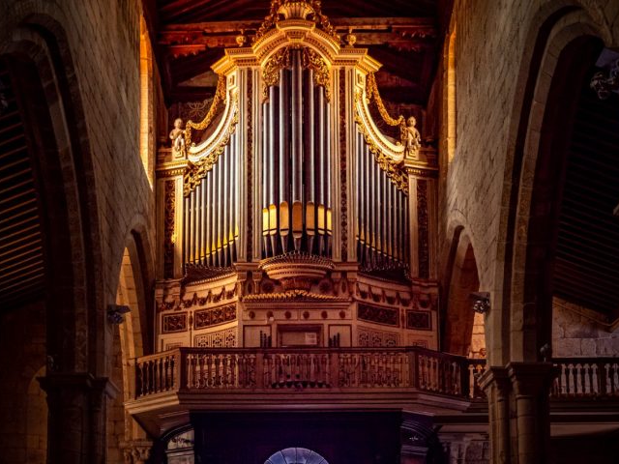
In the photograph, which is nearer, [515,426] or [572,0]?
[572,0]

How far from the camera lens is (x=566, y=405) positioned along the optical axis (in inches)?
791

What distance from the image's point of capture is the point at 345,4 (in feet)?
78.9

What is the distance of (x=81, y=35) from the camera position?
15.5m

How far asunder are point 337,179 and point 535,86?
7399 millimetres

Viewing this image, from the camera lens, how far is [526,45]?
48.5ft

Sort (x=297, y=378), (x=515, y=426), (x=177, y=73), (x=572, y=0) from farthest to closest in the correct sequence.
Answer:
1. (x=177, y=73)
2. (x=297, y=378)
3. (x=515, y=426)
4. (x=572, y=0)

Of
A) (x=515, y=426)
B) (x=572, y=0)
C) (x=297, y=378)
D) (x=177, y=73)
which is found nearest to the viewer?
(x=572, y=0)

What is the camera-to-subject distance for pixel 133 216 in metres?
20.0

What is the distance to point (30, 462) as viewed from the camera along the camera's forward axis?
21513 millimetres

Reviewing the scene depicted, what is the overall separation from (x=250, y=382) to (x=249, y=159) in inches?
164

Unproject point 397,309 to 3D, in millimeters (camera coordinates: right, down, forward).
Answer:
(1469, 1307, 22064)

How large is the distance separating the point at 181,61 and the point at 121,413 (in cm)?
656

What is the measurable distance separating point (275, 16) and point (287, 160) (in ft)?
8.53

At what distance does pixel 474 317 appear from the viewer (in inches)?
904

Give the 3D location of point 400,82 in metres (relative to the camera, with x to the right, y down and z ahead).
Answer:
(1.72, -2.82, 24.79)

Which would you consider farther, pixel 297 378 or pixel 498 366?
pixel 297 378

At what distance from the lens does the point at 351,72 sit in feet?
75.1

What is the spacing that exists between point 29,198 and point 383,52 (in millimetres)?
8371

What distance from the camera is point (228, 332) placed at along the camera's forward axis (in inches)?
853

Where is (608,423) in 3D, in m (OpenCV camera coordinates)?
(4.71, 3.02, 20.71)

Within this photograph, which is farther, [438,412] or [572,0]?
[438,412]

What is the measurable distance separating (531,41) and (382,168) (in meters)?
8.34
